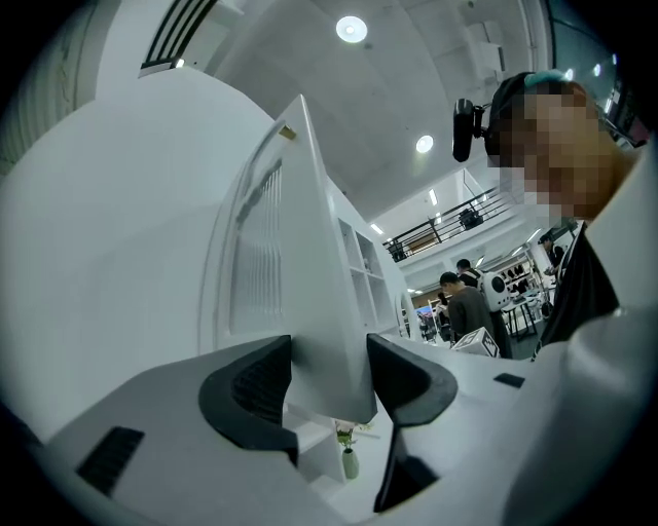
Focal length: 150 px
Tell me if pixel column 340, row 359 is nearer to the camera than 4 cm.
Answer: no
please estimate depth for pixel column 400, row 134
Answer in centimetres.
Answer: 359.0 cm from the camera.
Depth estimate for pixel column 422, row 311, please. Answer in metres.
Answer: Pixel column 422, row 311 sits about 5.407 m away.
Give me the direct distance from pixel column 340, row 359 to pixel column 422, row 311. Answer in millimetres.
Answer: About 6730 mm, straight-line.
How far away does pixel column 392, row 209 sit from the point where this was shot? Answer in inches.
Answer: Roughly 220.1 in.
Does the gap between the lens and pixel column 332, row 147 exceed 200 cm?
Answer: yes
